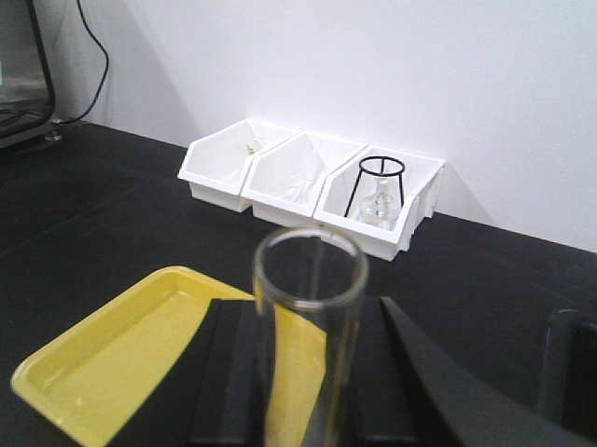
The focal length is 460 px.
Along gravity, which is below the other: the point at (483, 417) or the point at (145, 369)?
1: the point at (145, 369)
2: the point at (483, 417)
1
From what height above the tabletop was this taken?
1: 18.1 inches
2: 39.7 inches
1
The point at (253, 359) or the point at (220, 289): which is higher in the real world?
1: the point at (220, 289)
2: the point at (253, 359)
2
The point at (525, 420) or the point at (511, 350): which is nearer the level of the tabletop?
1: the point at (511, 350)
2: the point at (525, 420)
1
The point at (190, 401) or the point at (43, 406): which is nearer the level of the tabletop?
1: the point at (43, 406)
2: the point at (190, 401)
1
